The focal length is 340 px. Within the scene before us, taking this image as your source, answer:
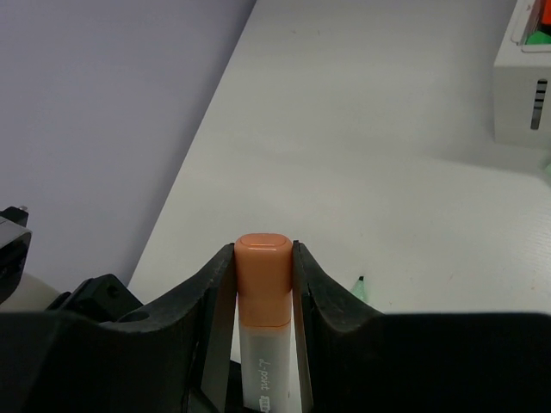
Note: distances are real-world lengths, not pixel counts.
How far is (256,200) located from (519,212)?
318 mm

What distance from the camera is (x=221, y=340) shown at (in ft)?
0.326

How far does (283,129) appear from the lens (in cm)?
51.6

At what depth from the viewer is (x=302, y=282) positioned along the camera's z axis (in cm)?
10.1

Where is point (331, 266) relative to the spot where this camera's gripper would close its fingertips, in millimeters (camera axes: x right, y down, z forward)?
(70, 50, 261)

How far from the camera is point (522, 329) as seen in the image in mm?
33

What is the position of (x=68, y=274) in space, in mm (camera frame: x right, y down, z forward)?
(-343, 108, 553)

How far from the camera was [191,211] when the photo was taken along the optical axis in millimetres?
570

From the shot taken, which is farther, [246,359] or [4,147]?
[4,147]

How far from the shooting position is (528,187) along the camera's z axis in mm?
326

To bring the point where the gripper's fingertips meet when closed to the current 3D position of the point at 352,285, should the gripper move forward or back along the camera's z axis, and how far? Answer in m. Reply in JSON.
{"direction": "forward", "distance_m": 0.240}

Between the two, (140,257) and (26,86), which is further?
(140,257)

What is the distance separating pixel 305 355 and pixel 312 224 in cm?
36.7

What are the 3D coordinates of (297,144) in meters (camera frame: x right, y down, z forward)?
(0.029, -0.092, 0.492)

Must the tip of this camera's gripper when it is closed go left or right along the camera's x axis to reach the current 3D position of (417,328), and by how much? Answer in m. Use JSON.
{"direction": "right", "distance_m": 0.019}

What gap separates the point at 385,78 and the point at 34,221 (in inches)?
21.14

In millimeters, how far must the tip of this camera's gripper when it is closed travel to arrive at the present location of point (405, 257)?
263

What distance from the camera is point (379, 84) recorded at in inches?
17.72

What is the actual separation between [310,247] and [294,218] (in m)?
0.047

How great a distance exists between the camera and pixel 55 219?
516 millimetres

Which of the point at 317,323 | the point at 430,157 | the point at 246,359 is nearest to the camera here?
the point at 317,323

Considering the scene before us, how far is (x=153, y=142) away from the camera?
60.3cm

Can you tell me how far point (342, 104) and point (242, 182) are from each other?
187 mm

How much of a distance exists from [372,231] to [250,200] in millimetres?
193

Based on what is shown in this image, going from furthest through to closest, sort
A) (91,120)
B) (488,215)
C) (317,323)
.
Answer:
(91,120) > (488,215) > (317,323)

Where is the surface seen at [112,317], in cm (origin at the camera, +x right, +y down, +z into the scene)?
(-8.5, 5.6, 17.4)

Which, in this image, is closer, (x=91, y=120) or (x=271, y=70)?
(x=91, y=120)
